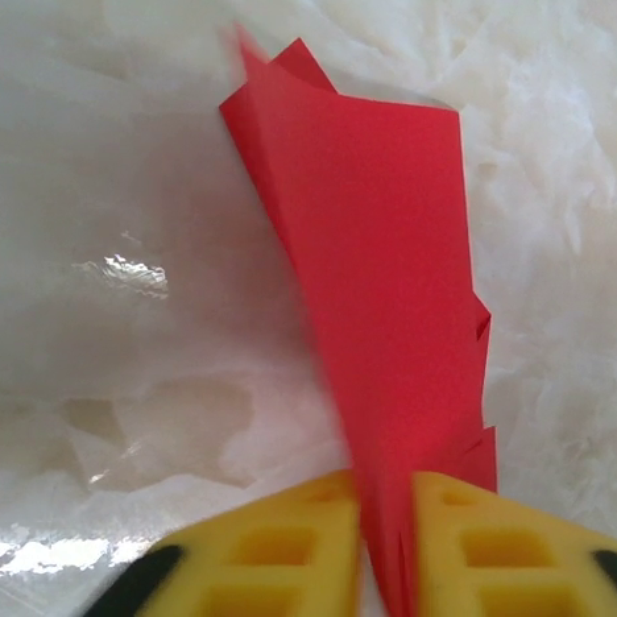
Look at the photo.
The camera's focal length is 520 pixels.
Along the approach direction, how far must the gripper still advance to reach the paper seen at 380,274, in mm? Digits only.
59
